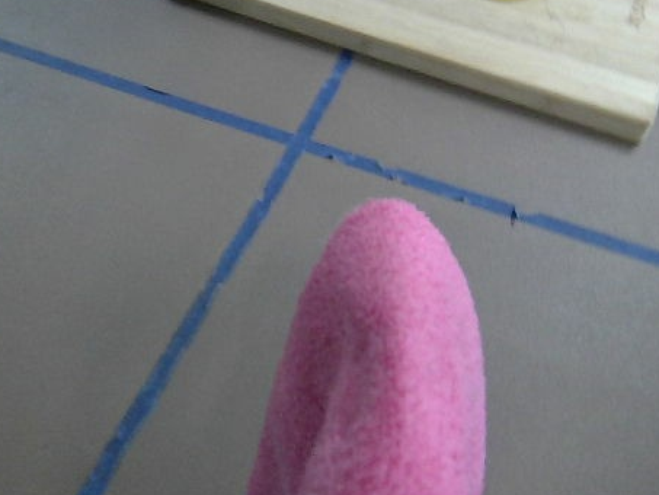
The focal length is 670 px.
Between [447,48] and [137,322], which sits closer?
[137,322]

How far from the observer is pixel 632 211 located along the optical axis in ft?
1.197

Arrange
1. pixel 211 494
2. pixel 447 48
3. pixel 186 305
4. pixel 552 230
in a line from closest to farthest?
pixel 211 494 < pixel 186 305 < pixel 552 230 < pixel 447 48

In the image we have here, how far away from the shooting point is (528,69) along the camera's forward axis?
40.1 centimetres

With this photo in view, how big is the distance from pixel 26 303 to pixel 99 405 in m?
0.066

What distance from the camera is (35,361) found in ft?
0.993

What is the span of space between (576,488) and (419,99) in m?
0.229

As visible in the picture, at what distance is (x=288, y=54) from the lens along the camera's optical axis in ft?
1.388

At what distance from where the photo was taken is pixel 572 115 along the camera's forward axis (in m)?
0.395

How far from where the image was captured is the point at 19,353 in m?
0.304

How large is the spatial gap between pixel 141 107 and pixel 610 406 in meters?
0.294

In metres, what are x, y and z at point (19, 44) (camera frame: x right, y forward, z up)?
(-0.197, 0.419, 0.129)

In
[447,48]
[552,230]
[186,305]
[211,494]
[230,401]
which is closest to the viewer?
[211,494]

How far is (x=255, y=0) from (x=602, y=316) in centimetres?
28.1

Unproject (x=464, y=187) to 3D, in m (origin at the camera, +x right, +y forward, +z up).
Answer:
(0.074, 0.368, 0.033)

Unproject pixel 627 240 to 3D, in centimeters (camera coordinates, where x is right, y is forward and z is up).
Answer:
(15.4, 35.4, 0.4)

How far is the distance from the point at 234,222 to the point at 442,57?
164mm

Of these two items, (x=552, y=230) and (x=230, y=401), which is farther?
(x=552, y=230)

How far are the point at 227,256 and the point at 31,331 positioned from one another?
9.8 cm

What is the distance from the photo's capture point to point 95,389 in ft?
0.975

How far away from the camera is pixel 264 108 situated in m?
0.396

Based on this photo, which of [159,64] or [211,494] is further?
[159,64]

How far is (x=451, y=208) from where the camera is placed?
14.17 inches
